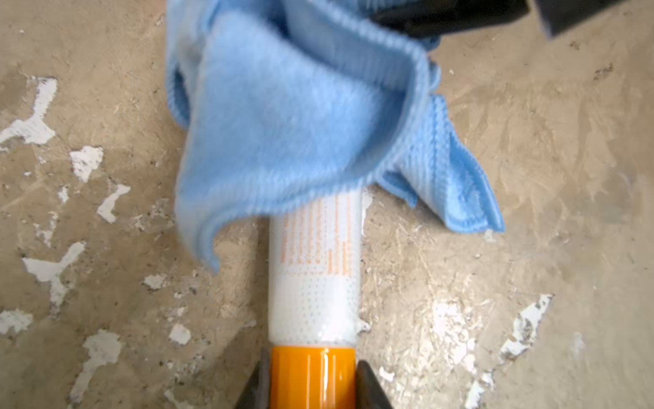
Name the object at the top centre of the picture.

a light blue cloth

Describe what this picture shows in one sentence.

A light blue cloth lies over part of a white tube with an orange cap, on a worn brownish surface with pale patches.

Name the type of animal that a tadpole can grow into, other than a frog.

a toad

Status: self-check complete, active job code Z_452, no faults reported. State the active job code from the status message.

Z_452

distance camera the orange cap at pixel column 312, row 385

Around 8.5 centimetres

